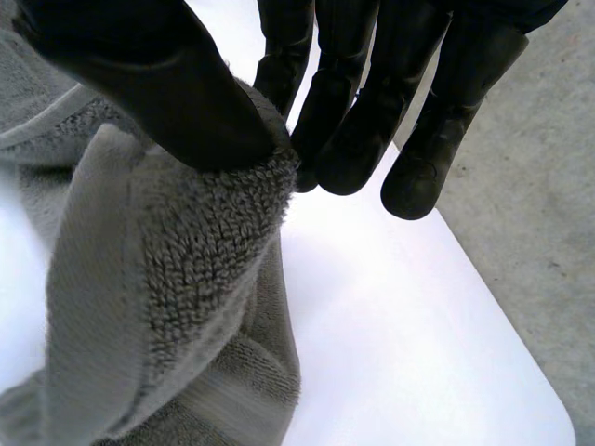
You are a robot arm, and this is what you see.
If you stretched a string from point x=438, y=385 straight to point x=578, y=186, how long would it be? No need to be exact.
351 mm

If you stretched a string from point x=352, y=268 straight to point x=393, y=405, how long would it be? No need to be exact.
155 mm

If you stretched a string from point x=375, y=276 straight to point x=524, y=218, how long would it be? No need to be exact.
290 mm

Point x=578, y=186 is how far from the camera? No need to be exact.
520 mm

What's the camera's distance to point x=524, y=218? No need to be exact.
573 mm

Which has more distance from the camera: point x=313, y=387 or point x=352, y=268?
point x=352, y=268

